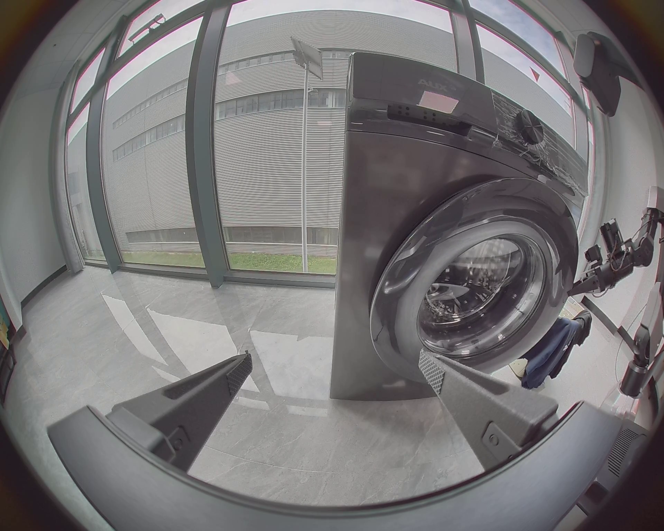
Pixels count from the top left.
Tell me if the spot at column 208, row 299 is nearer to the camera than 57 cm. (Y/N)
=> N.
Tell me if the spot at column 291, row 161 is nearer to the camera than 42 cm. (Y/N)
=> N.
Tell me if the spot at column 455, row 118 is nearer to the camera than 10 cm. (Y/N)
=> N.
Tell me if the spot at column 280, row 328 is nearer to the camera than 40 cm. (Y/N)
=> N.
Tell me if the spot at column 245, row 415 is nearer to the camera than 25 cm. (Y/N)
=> N.
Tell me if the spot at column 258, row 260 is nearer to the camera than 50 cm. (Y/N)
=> N.
